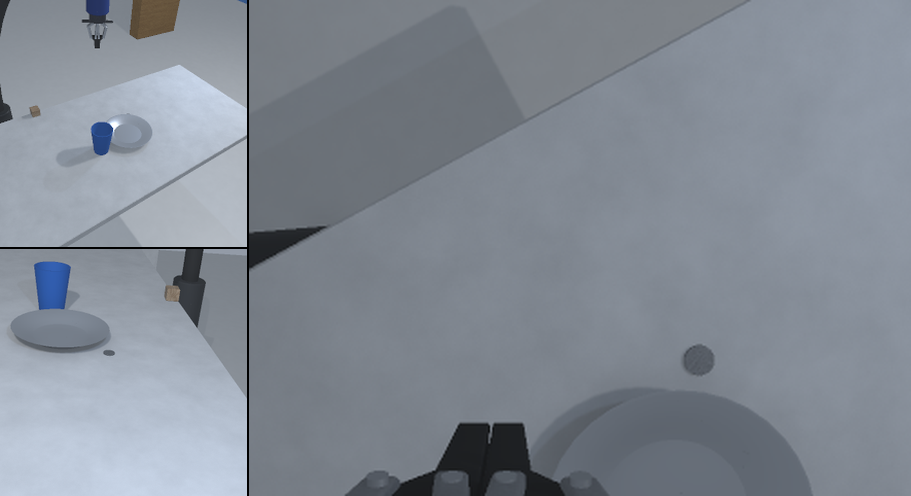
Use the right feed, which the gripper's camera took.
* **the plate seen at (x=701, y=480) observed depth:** 0.46 m
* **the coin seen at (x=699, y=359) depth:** 0.46 m
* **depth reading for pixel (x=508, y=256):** 0.44 m
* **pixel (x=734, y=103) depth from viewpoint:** 0.45 m
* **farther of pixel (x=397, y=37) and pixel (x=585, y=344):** pixel (x=397, y=37)
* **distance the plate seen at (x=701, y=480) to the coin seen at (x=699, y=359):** 0.09 m
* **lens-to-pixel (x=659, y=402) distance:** 0.44 m
